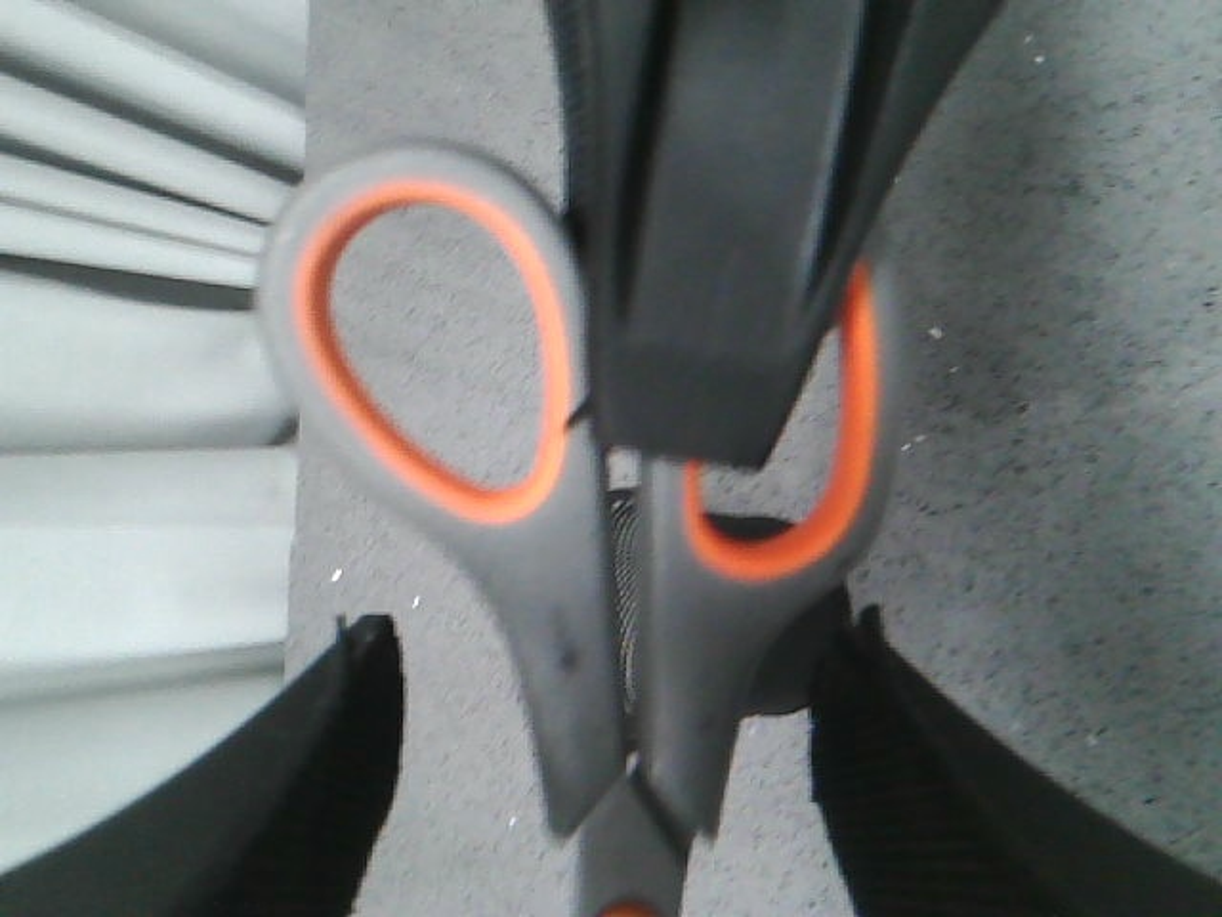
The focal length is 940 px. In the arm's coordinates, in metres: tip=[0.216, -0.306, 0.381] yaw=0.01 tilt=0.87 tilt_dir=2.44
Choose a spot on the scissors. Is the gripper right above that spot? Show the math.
Scissors: pixel (634, 791)
Going straight down, the gripper lands at: (609, 688)
Gap right in the picture ≈ 0.004 m
Gap up in the picture ≈ -0.011 m
Picture right, in the arm's axes = (cos(yaw), sin(yaw)) = (cos(0.01), sin(0.01)) = (1.000, 0.010)
Picture up, in the arm's axes = (-sin(yaw), cos(yaw)) = (-0.010, 1.000)
Move = gap right × picture right + gap up × picture up = 0.004 × (1.000, 0.010) + (-0.011) × (-0.010, 1.000) = (0.004, -0.011) m
Target = tip + move = (0.216, -0.306) + (0.004, -0.011) = (0.220, -0.317) m
Distance to move = √(0.004² + (-0.011)²) = 0.012 m
Lined up (within 0.02 m)? 0.012 < 0.02, so yes
